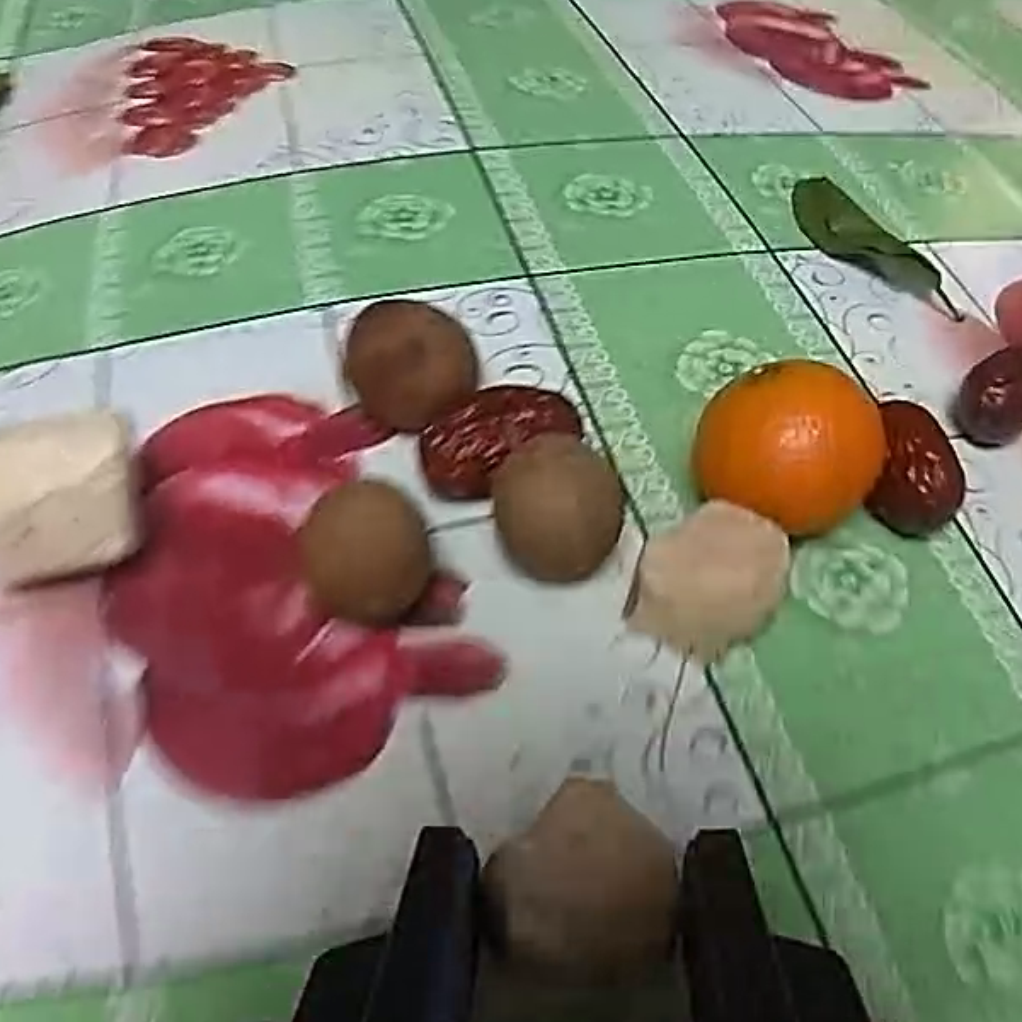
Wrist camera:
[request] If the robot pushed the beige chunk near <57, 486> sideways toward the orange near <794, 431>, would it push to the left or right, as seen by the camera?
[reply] right
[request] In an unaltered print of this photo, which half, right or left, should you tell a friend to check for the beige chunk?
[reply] left
